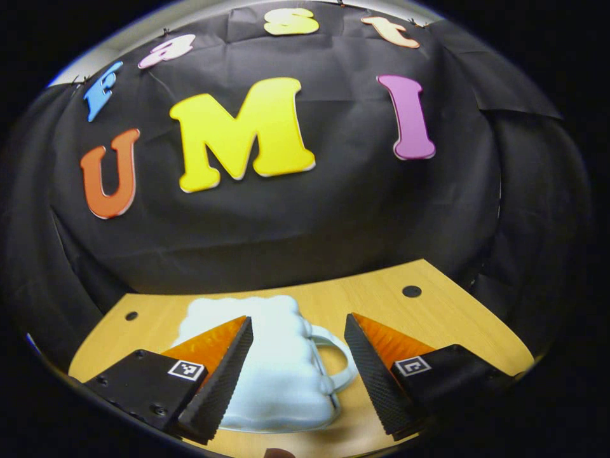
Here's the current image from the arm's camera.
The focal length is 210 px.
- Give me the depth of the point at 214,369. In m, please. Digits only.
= 0.066
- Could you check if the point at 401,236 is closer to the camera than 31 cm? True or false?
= false
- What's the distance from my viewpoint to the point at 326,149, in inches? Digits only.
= 17.3
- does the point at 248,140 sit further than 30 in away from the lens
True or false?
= false
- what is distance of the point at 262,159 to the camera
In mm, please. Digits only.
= 434
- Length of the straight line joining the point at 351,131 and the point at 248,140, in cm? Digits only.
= 24.8
